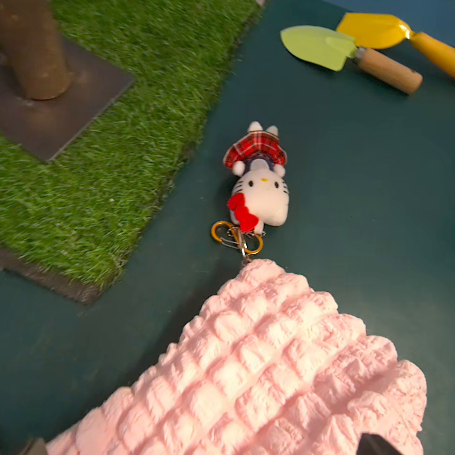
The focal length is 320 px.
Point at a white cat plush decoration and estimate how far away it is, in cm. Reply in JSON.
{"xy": [260, 189], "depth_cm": 29.8}
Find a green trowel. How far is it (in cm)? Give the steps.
Position in the image: (319, 46)
Opposite edges: (281, 34), (421, 78)
Apparent size = sqrt((421 - 281)**2 + (78 - 34)**2) = 147 px
Actual size ~ 18.0 cm
Distance = focal length * actual size / apparent size = 320 * 18.0 / 147 = 39.2 cm
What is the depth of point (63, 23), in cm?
36.8
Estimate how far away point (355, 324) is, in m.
0.229
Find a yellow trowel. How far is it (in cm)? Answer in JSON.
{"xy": [408, 36], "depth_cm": 41.5}
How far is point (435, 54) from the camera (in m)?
0.412
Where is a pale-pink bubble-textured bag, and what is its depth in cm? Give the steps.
Position in the image: (246, 395)
Opposite edges: (116, 391), (425, 391)
Apparent size = 425 - 116 = 309 px
Actual size ~ 19.8 cm
Distance = focal length * actual size / apparent size = 320 * 19.8 / 309 = 20.5 cm
